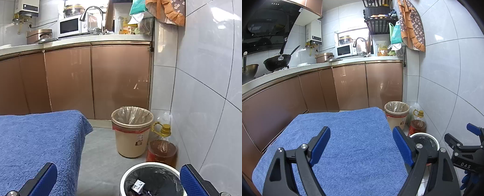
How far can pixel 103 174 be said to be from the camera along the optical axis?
78.9cm

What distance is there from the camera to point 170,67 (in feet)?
2.880

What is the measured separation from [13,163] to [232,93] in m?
0.565

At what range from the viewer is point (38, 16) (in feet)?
5.034

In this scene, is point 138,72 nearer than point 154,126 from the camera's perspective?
No

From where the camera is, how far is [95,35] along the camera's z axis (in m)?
1.044

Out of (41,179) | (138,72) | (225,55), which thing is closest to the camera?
(41,179)

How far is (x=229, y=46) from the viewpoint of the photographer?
0.281 m

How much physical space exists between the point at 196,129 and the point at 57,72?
1.145 m

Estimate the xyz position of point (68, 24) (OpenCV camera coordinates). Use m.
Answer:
(-0.632, -0.937, 1.547)

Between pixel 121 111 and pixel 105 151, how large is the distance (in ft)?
1.046

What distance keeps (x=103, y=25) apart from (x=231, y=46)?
1471mm

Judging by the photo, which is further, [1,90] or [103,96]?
[103,96]

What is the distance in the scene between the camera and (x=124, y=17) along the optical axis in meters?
1.453

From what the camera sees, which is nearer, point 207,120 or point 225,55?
point 225,55

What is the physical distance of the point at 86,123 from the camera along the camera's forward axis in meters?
0.531

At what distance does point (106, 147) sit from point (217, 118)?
34.08 inches

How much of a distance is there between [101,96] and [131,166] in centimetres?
61.8

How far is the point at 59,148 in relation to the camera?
12.81 inches

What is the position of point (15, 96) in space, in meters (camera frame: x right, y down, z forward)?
(-0.745, -0.045, 0.836)

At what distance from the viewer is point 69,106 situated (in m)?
1.278

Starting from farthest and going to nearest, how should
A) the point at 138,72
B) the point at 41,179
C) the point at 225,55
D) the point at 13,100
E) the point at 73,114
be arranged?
the point at 138,72
the point at 13,100
the point at 73,114
the point at 225,55
the point at 41,179

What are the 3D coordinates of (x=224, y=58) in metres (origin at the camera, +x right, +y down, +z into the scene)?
(0.279, -0.121, 0.309)
